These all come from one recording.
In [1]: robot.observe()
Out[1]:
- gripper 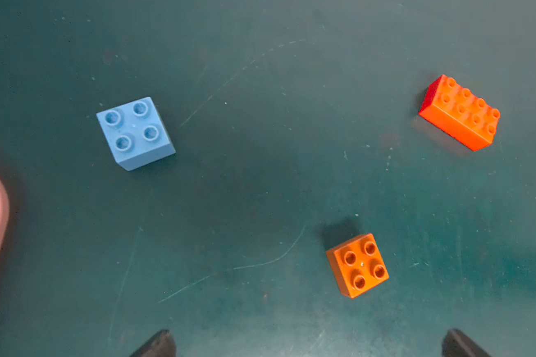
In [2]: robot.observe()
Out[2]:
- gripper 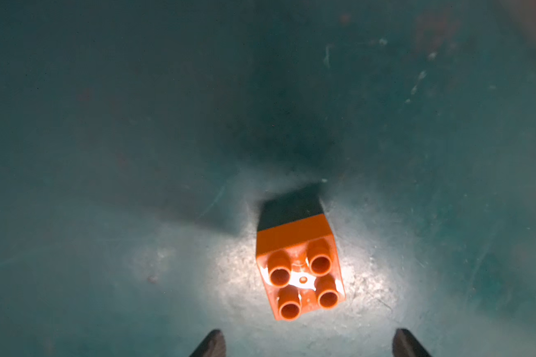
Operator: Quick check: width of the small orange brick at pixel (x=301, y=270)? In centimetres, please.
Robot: About 3.1 centimetres.
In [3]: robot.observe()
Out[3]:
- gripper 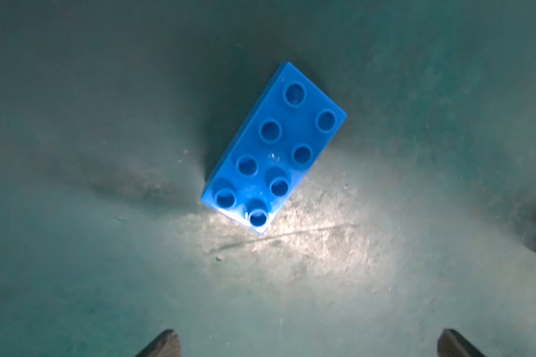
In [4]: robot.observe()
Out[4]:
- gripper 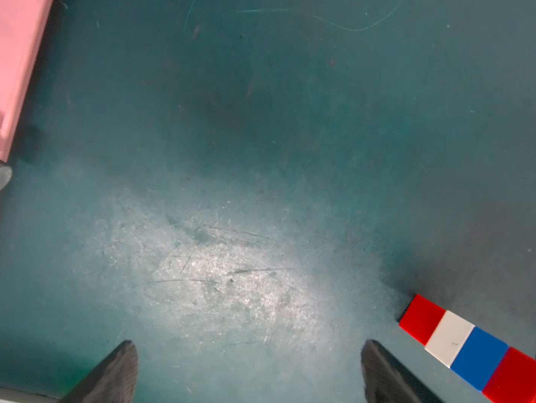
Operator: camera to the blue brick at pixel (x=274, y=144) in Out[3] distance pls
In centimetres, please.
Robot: About 10.9 centimetres.
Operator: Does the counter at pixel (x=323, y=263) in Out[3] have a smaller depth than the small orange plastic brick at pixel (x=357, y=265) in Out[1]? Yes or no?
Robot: Yes.
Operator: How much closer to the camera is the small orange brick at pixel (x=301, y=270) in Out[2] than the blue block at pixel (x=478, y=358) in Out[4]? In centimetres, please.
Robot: 5.5 centimetres.
